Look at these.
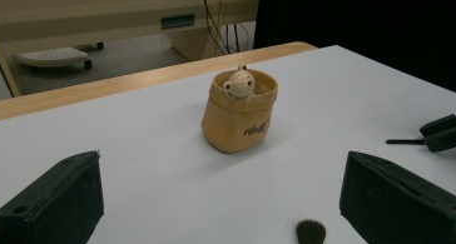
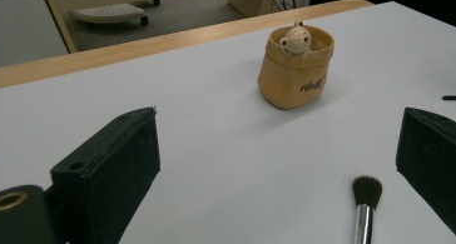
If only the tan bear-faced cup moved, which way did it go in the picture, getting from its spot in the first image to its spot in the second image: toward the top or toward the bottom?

Toward the top

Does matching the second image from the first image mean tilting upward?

No

